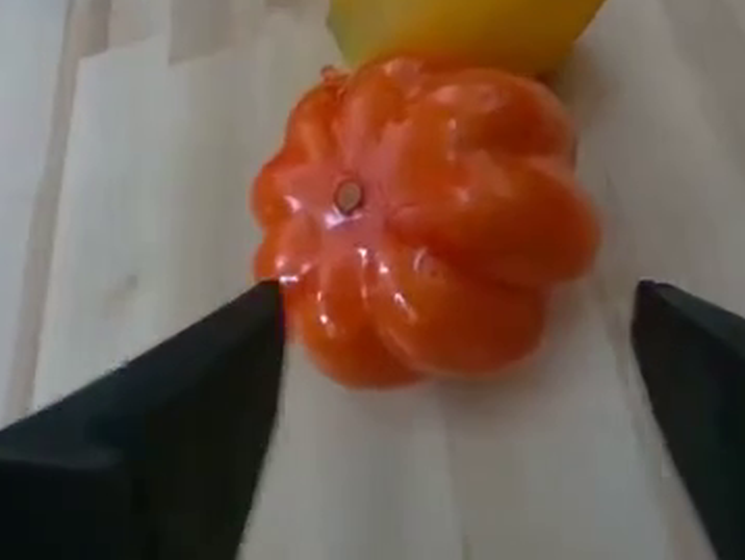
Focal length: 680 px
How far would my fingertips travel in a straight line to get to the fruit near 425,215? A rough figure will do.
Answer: 26 mm
